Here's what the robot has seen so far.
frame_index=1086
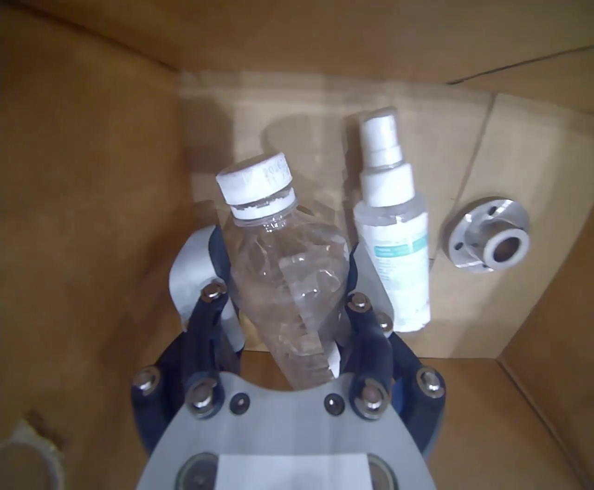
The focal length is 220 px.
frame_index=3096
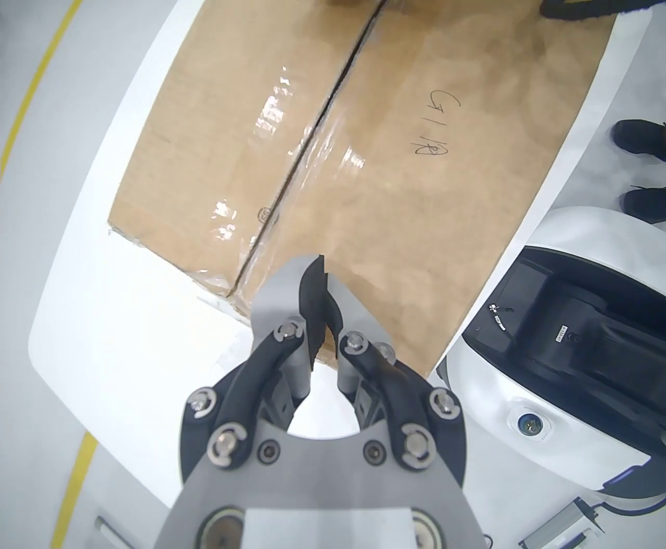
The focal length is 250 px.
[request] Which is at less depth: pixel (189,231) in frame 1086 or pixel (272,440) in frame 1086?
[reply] Should be pixel (272,440) in frame 1086.
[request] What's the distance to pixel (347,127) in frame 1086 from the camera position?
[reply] The camera is 0.132 m from pixel (347,127) in frame 1086.
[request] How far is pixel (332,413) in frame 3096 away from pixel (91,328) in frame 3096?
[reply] Straight line: 0.411 m.
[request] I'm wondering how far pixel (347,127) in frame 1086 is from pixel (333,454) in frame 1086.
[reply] Close to 0.149 m.
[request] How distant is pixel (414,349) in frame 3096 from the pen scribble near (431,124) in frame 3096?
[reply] I get 0.119 m.
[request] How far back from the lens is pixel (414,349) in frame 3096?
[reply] Roughly 0.136 m.
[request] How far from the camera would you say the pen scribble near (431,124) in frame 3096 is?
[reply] About 0.126 m.
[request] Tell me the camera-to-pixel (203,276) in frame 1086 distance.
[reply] The depth is 0.104 m.
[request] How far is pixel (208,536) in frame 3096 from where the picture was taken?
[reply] 0.046 m from the camera.
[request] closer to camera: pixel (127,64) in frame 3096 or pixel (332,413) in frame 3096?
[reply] Pixel (332,413) in frame 3096 is nearer the lens.
